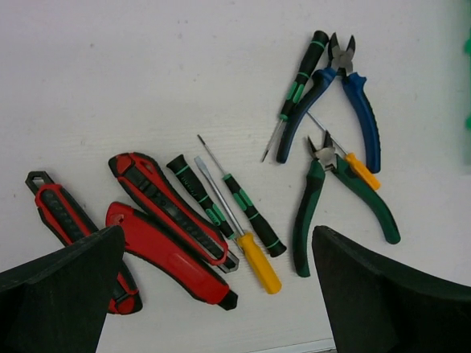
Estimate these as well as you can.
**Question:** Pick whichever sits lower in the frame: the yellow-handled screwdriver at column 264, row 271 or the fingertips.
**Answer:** the yellow-handled screwdriver at column 264, row 271

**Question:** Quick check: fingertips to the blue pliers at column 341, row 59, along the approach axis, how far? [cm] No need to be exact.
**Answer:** approximately 23 cm

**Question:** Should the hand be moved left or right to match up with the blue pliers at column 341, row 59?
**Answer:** right

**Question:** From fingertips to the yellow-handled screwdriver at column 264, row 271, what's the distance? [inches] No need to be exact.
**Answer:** approximately 7 in

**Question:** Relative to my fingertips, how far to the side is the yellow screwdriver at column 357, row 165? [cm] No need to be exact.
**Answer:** right: 14 cm

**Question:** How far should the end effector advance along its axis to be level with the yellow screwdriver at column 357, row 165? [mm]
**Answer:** approximately 155 mm

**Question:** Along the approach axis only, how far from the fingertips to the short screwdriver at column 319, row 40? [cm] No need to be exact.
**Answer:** approximately 24 cm

